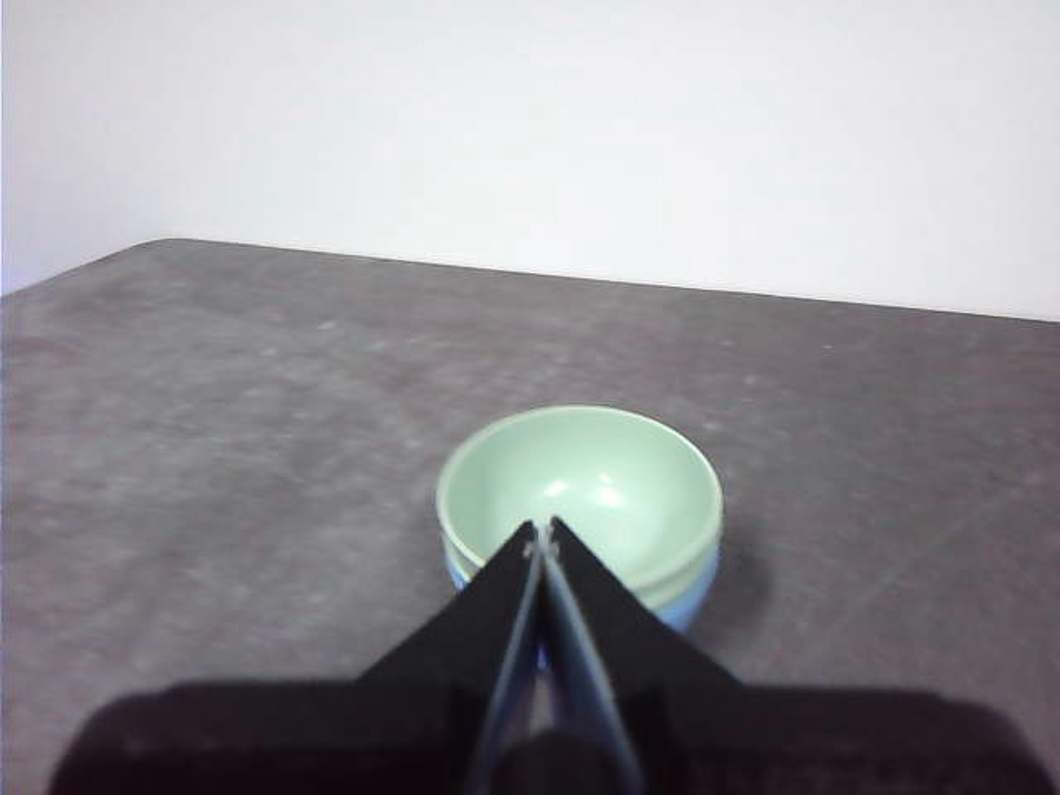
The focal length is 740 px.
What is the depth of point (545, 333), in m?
0.718
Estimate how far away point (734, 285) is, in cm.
78.5
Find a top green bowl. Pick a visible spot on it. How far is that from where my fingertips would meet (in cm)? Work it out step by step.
Where the fingertips would meet: pixel (542, 539), depth ≈ 13.4 cm
Top green bowl: pixel (623, 479), depth ≈ 41.7 cm
Ahead = object depth − fingertip depth = 41.7 − 13.4 = 28.3 cm
Right of the fingertips ≈ 4.5 cm
Down from the fingertips ≈ 2.1 cm
Distance = √(ahead² + right² + down²) = √(28.3² + 4.5² + 2.1²) = 28.7 cm
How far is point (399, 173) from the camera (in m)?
0.859
